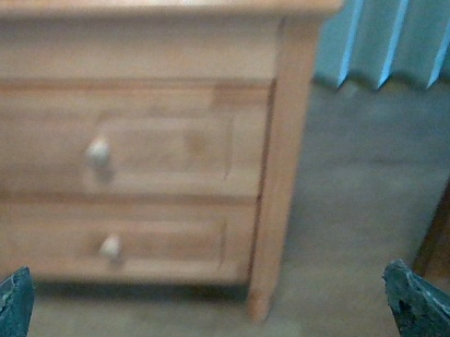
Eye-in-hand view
In this image, the wooden nightstand sits on the gripper's left.
Moving straight along its axis, the tool tip reaches the level of the wooden nightstand after 37.6 centimeters.
